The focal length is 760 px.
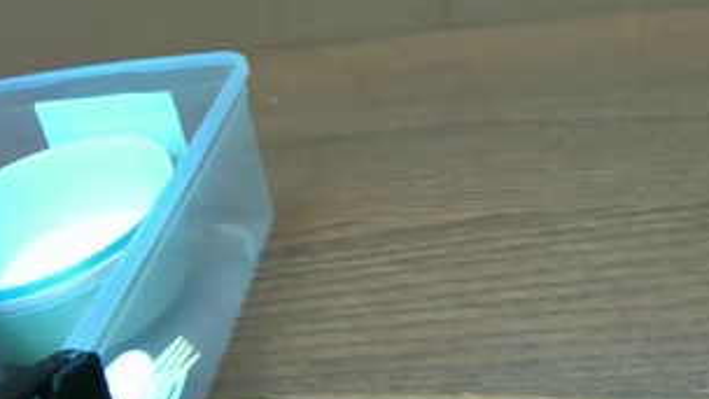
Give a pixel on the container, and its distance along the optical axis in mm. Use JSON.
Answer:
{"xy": [222, 206], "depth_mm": 363}

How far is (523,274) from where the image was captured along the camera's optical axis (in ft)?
1.21

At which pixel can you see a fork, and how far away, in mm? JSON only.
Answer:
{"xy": [157, 376], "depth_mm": 298}

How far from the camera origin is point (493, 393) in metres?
0.32

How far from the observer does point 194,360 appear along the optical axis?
0.33 m

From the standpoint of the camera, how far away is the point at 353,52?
24.70 inches

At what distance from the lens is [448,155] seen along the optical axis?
0.47 m

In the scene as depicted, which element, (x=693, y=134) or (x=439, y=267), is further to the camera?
(x=693, y=134)

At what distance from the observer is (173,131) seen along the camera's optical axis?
1.427 ft

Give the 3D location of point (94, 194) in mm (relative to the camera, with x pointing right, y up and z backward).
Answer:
(-139, 4, -434)

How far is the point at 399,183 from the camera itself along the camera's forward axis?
0.46 metres

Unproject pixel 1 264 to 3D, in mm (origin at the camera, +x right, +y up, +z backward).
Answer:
(-181, -32, -425)

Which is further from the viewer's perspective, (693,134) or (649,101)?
(649,101)

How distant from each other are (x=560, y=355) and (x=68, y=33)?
56.4 centimetres

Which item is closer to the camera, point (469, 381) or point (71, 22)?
point (469, 381)

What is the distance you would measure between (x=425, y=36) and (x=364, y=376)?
35.7cm

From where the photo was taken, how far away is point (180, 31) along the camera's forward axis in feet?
2.24

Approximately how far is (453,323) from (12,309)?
0.19 metres

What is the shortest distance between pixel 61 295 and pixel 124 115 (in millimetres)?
124
